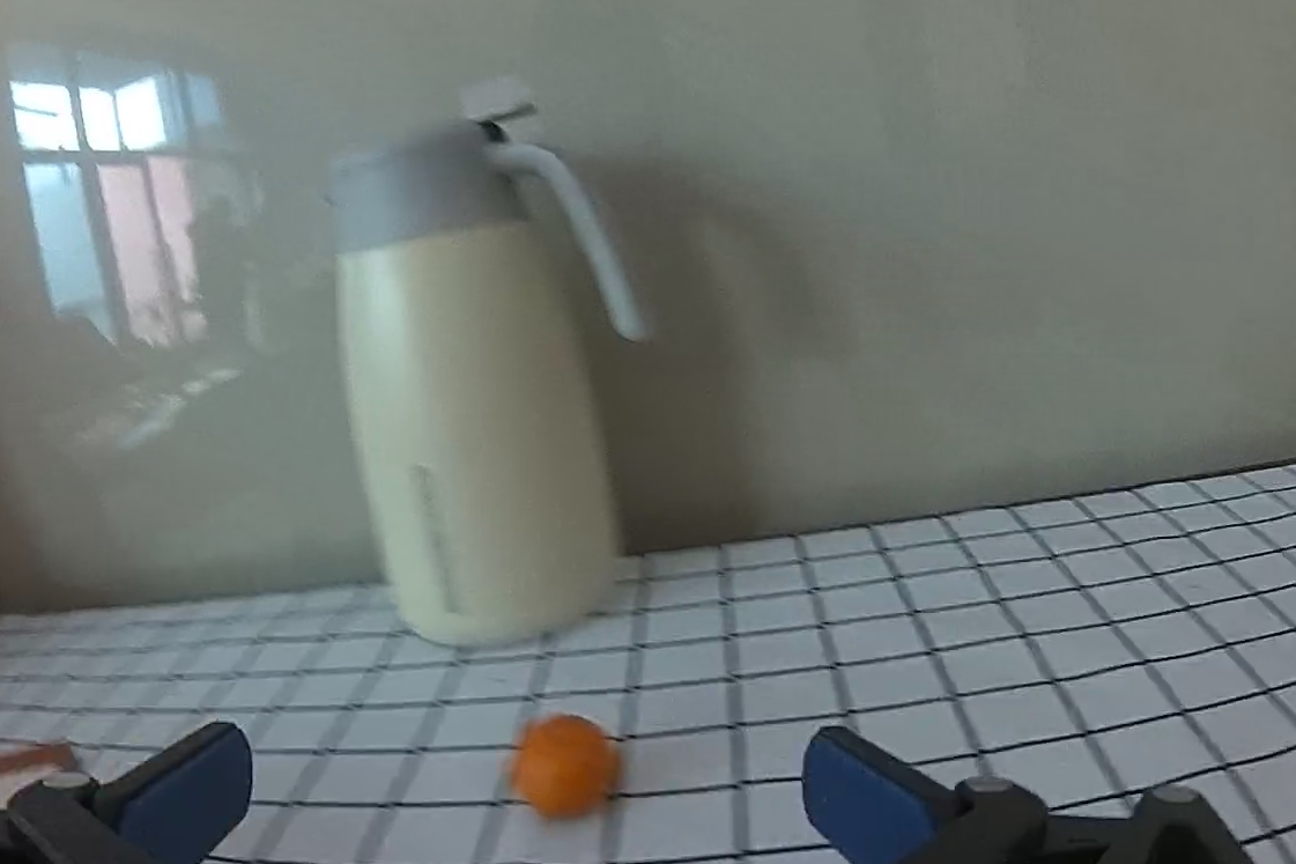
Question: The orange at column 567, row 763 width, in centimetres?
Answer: Around 4.0 centimetres.

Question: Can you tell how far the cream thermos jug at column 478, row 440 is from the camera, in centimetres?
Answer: Around 42.0 centimetres.

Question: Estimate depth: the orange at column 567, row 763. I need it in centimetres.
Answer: Around 30.3 centimetres.

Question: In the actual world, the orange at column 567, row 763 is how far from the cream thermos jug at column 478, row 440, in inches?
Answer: Around 7.0 inches.

